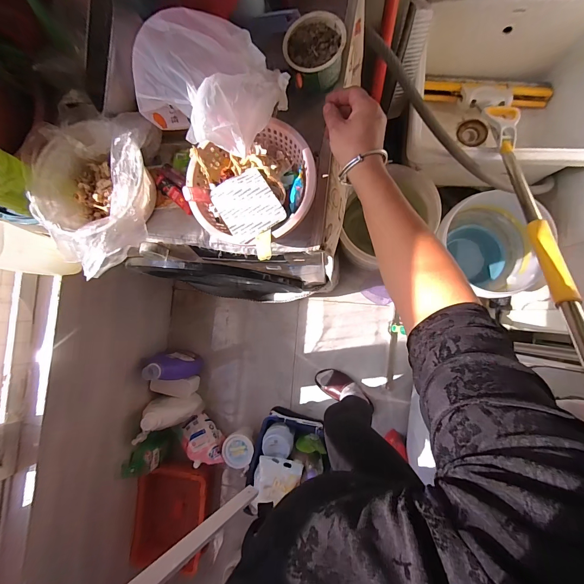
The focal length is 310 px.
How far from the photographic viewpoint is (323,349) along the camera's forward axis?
4.240 feet

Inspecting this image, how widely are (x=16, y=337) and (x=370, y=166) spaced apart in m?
0.928

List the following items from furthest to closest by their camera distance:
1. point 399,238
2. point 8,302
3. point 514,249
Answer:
point 514,249 > point 8,302 > point 399,238

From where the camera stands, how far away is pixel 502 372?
0.227 m

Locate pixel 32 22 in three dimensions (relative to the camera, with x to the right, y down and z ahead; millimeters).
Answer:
(-354, -367, 420)

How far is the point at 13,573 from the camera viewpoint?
79.6 cm

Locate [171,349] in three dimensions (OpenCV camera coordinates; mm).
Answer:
(-544, 259, 1394)

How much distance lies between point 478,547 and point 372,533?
0.240 feet

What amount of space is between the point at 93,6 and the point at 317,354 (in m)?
1.147

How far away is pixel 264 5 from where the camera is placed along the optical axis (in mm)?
460

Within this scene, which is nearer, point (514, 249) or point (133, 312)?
point (514, 249)

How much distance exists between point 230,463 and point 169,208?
1031 millimetres

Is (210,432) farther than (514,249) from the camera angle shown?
Yes

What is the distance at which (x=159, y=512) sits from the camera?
1242 millimetres

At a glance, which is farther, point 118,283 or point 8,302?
point 118,283

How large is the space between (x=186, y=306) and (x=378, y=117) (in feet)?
4.063

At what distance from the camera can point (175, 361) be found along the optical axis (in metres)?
1.155

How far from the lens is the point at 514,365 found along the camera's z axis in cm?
23.5

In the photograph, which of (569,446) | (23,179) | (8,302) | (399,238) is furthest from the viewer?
(8,302)

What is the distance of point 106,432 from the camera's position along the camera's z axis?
103.4 centimetres

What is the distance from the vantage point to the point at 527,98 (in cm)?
96.9

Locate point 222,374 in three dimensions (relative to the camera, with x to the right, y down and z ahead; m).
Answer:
(-0.306, 0.364, 1.365)

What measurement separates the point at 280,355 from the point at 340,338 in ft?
0.868
